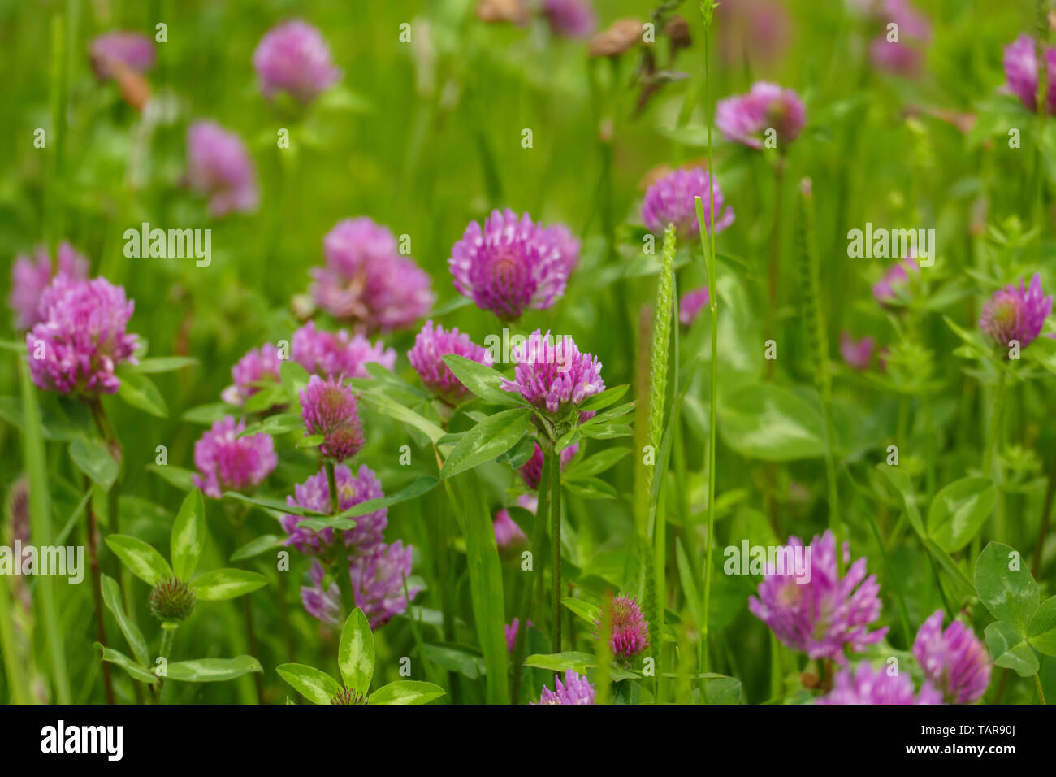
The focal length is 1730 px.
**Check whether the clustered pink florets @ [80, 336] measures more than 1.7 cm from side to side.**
Yes.

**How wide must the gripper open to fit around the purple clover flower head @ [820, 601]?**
3.0 cm.

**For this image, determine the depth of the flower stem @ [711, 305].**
39.8 cm.

